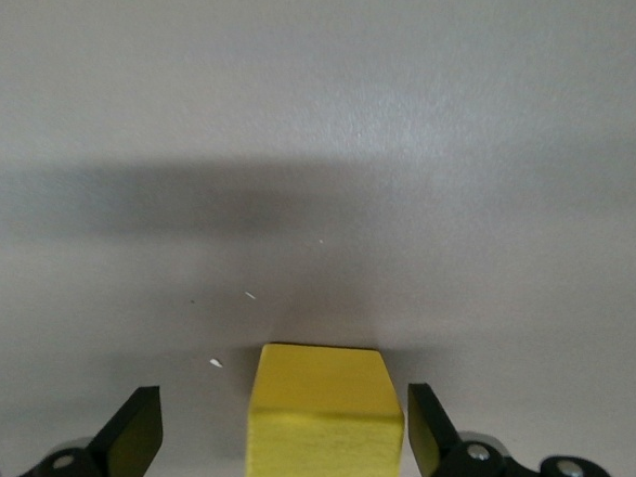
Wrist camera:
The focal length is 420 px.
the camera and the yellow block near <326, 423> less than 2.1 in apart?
no
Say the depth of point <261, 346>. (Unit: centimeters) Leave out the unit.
17.5
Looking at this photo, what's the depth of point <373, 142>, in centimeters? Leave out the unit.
16.1
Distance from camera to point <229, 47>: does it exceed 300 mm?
no
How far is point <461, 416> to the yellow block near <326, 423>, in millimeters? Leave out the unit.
81
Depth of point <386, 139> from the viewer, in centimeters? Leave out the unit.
16.1
